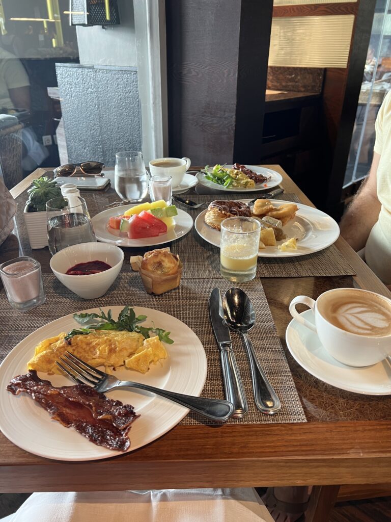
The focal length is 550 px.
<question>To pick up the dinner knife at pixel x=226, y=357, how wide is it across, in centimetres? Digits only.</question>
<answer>1.8</answer>
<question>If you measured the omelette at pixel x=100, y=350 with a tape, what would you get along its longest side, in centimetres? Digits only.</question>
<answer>17.0</answer>
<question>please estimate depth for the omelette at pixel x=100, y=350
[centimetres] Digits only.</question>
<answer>71.6</answer>
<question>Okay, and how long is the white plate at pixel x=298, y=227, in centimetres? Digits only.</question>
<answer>28.0</answer>
